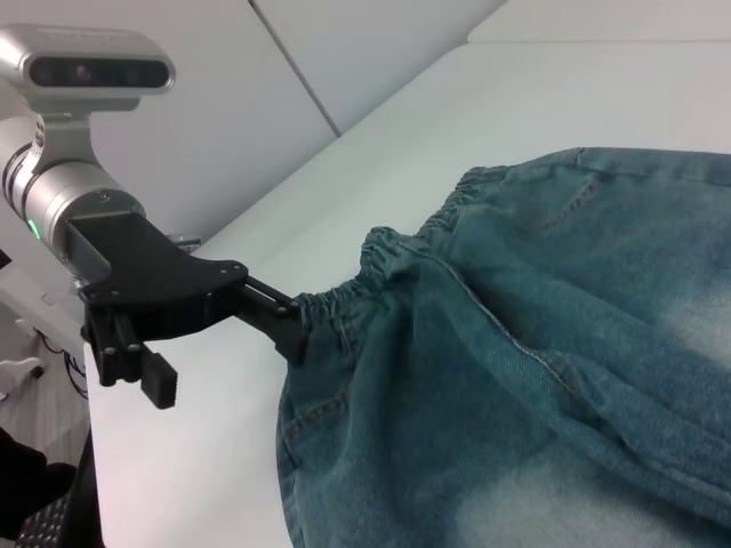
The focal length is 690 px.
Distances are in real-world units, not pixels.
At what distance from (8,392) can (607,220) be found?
2855 millimetres

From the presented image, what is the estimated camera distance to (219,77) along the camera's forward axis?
0.788m

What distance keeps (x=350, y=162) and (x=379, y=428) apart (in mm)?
450

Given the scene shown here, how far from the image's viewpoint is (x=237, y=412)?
20.49 inches

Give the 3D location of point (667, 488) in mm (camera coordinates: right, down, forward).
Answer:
(121, 88, 288)

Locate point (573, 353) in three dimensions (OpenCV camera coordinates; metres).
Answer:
(0.105, 0.041, 0.362)

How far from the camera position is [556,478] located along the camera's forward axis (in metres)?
0.323

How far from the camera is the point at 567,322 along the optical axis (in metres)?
0.377

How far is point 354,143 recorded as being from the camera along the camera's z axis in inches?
32.85

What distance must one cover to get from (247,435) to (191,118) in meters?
0.436

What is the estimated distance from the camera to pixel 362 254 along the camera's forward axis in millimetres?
535

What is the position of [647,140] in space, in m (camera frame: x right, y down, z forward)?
(0.194, -0.095, 0.494)

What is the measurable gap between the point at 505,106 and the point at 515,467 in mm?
425

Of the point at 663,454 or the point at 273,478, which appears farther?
the point at 273,478

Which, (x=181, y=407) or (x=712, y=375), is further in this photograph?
(x=181, y=407)

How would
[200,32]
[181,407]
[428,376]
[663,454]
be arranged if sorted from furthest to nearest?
[200,32]
[181,407]
[428,376]
[663,454]

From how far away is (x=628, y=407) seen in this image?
0.317m

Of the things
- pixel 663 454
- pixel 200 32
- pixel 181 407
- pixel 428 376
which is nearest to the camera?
pixel 663 454

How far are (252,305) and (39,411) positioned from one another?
240.4 cm

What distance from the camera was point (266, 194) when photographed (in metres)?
0.869

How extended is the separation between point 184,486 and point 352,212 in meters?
0.309

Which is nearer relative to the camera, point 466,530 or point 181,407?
point 466,530

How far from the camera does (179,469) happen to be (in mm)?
505
